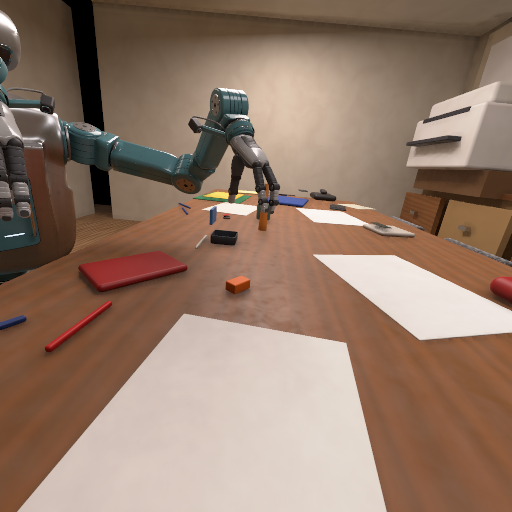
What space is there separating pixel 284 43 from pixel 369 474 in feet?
14.072

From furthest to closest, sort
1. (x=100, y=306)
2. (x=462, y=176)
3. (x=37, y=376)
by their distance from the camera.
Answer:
1. (x=462, y=176)
2. (x=100, y=306)
3. (x=37, y=376)

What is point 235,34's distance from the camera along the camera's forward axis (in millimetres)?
3333

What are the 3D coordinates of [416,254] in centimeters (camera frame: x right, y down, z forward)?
(60.1, -0.6, 97.0)

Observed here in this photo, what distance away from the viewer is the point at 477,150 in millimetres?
2215

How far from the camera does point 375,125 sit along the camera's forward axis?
3612 mm

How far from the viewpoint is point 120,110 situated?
12.044 feet

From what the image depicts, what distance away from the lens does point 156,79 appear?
138.97 inches

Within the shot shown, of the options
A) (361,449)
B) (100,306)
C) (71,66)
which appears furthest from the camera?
(71,66)

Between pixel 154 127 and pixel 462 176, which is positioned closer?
pixel 462 176

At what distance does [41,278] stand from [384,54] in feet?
14.415

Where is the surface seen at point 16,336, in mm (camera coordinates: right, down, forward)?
(-343, 115, 370)

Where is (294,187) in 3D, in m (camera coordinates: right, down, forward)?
(0.584, -1.038, 3.925)

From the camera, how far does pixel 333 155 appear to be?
147.96 inches

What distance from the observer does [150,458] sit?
0.767 ft

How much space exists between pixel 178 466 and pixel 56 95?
468.7 centimetres

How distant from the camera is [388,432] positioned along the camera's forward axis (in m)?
0.281

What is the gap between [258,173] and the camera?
500 mm

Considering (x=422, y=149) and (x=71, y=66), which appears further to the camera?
(x=71, y=66)

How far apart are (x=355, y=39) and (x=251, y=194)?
8.812 ft

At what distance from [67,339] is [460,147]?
307.4cm

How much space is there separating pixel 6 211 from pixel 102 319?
0.200m

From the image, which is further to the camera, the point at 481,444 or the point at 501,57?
the point at 501,57
